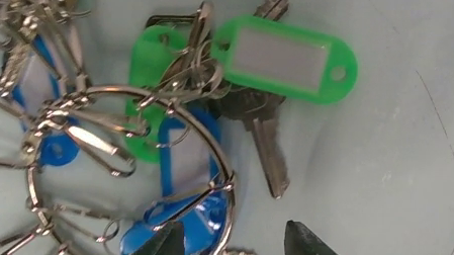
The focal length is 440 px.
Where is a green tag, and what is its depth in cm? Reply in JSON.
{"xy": [281, 59], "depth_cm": 14.2}
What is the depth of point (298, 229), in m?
0.133
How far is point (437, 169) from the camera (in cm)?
15.3
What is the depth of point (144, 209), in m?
0.173
